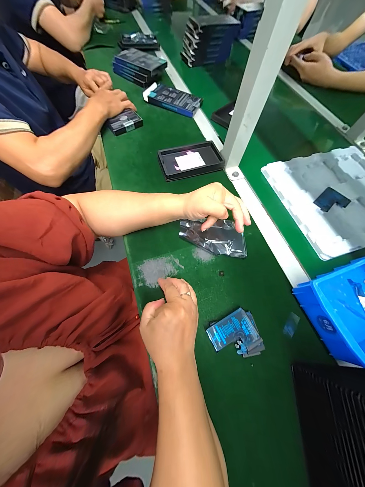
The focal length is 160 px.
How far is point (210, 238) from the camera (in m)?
0.332
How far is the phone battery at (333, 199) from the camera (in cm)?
38.1
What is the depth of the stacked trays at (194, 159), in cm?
41.3
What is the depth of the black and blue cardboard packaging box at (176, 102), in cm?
52.6
